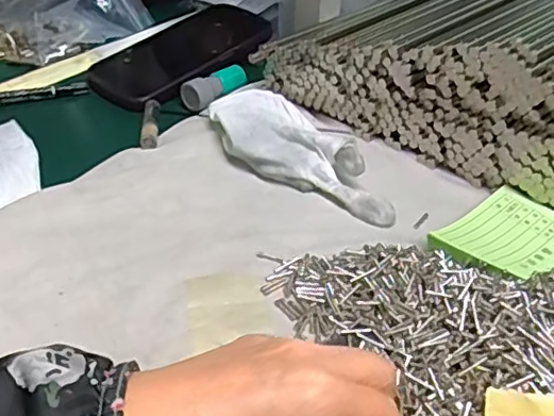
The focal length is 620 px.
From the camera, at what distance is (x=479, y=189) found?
17.89 inches

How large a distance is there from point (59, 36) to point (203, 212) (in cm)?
27.5

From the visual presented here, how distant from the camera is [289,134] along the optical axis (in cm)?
46.1

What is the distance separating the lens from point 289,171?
43.8 centimetres

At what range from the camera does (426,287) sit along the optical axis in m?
0.347

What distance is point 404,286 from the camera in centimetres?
35.2

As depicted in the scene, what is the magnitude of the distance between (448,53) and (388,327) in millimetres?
198

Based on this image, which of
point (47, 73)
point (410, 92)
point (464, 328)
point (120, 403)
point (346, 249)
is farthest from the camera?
point (47, 73)

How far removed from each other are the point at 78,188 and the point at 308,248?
164 millimetres

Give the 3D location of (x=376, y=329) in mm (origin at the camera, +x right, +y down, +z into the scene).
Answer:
(55, 67, 339)

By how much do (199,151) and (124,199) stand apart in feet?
0.242

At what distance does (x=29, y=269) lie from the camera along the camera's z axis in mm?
375

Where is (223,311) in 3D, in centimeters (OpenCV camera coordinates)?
(-3.1, 5.9, 35.6)

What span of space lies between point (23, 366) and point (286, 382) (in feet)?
0.333

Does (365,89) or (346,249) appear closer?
(346,249)

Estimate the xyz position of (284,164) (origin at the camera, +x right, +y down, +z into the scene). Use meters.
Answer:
(0.005, -0.031, 0.439)

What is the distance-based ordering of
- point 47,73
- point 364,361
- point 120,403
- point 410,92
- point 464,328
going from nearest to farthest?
1. point 120,403
2. point 364,361
3. point 464,328
4. point 410,92
5. point 47,73

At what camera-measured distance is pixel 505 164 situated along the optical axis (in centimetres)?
43.4

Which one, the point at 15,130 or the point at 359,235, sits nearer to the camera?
the point at 359,235

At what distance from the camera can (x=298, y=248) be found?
39.7 cm

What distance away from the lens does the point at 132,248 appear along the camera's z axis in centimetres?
39.3

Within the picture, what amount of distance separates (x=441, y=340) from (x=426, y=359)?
14mm
